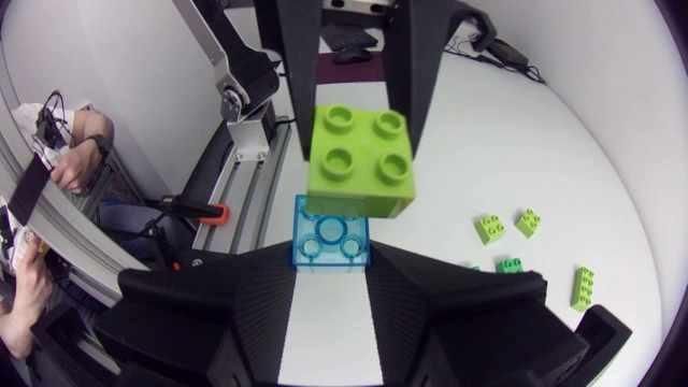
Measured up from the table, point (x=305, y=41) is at 25.5 centimeters.
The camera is 27.8 centimeters above the table.
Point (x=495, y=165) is 0.0 centimeters above the table.
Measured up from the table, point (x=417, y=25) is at 25.8 centimeters.
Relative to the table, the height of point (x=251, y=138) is 6.5 centimeters.
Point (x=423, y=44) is 25.2 centimeters above the table.
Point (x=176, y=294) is 24.0 centimeters above the table.
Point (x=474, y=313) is 23.4 centimeters above the table.
